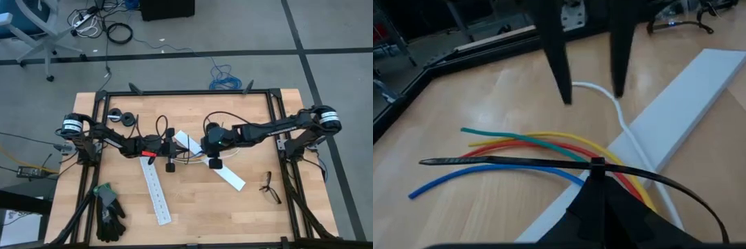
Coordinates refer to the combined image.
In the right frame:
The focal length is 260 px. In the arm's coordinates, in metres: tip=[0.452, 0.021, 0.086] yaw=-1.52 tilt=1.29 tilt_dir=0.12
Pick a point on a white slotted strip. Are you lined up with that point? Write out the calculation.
White slotted strip: at (685, 91)
Where the gripper would land, going straight down: (605, 188)
Gap right in the image: about 0.087 m
Gap up in the image: about 0.178 m
Image right, in the arm's axes = (cos(yaw), sin(yaw)) = (cos(-1.52), sin(-1.52)) = (0.051, -0.999)
Image up, in the arm's axes = (-sin(yaw), cos(yaw)) = (0.999, 0.051)
Move = gap right * image right + gap up * image up = 0.087 * (0.051, -0.999) + 0.178 * (0.999, 0.051) = (0.182, -0.078) m
Target = tip + move = (0.452, 0.021) + (0.182, -0.078) = (0.634, -0.057) m
Distance to move = sqrt(0.182^2 + (-0.078)^2) = 0.198 m
Lined up (within 0.02 m)? 0.198 >= 0.02, so no
